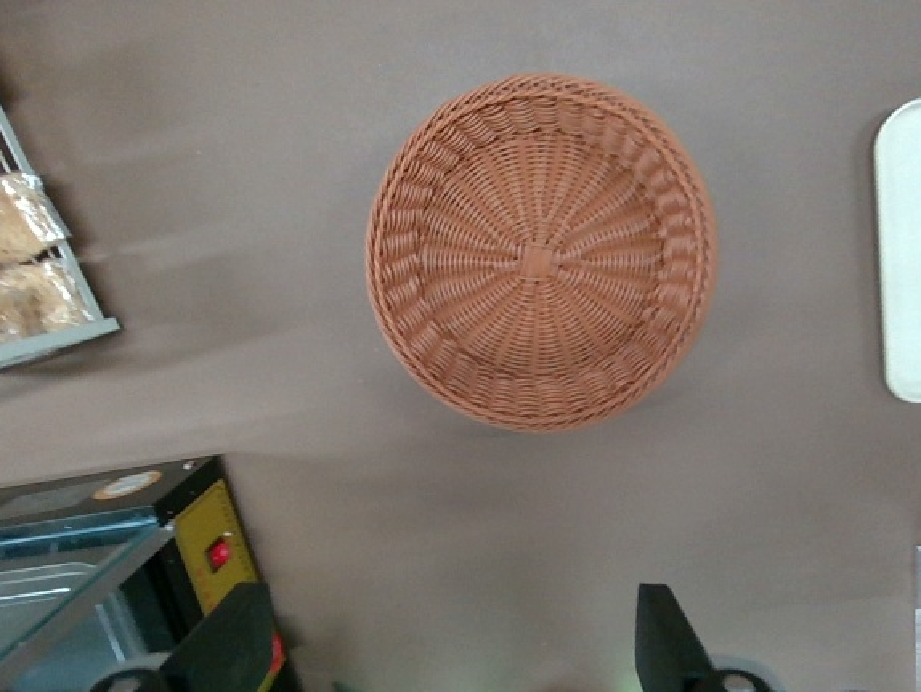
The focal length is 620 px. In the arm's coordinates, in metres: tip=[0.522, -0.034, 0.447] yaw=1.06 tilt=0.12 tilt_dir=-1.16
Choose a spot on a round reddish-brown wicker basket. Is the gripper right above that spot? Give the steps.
Round reddish-brown wicker basket: pixel (541, 225)
Spot straight below the gripper: (523, 329)
Gap right in the picture ≈ 0.016 m
Gap up in the picture ≈ 0.094 m
Picture right, in the arm's axes = (cos(yaw), sin(yaw)) = (cos(1.06), sin(1.06)) = (0.489, 0.872)
Picture up, in the arm's axes = (-sin(yaw), cos(yaw)) = (-0.872, 0.489)
Move = gap right * picture right + gap up * picture up = 0.016 * (0.489, 0.872) + 0.094 * (-0.872, 0.489) = (-0.074, 0.060) m
Target = tip + move = (0.522, -0.034) + (-0.074, 0.060) = (0.448, 0.026) m
Length of the move = sqrt((-0.074)^2 + 0.060^2) = 0.095 m
Lined up (within 0.02 m)? 0.095 >= 0.02, so no
